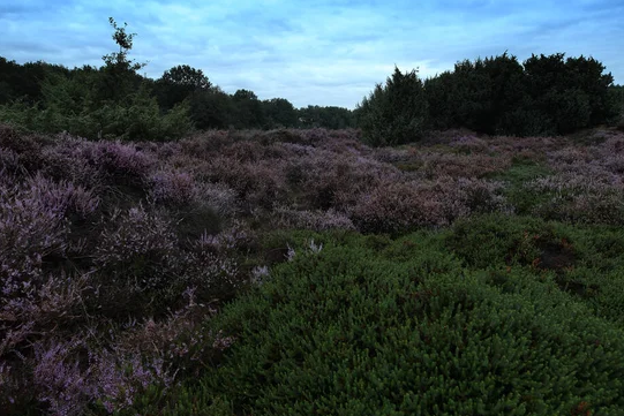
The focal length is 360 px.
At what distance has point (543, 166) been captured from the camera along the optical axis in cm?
1242

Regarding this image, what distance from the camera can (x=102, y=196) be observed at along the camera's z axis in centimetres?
525

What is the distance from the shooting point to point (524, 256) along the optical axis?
5069 millimetres

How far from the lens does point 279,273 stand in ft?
13.5

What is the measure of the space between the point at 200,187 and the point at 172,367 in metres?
4.22

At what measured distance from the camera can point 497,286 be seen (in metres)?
3.84

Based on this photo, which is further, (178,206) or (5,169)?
(178,206)

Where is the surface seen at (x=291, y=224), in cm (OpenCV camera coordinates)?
(-39, 30, 680)

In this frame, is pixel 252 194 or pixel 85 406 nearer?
pixel 85 406

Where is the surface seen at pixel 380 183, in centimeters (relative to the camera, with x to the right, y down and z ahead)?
(172, -61, 920)

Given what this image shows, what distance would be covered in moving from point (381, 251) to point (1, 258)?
4.45 m

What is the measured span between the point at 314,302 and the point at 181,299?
5.28 ft

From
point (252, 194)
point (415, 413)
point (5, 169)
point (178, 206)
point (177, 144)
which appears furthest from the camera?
point (177, 144)

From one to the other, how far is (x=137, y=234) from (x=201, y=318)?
1.30 m

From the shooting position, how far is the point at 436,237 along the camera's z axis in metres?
6.05

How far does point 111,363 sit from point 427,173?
1013 centimetres

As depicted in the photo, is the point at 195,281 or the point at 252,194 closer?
the point at 195,281

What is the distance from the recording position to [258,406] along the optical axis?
264 centimetres

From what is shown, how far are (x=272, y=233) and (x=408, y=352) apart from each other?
372cm

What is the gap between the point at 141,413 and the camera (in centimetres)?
246

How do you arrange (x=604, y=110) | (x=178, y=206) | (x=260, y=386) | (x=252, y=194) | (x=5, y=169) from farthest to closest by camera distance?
(x=604, y=110) > (x=252, y=194) > (x=178, y=206) > (x=5, y=169) > (x=260, y=386)

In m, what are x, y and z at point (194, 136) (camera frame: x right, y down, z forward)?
(-4.61, -2.80, 14.29)

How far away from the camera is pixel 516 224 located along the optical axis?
19.2 feet
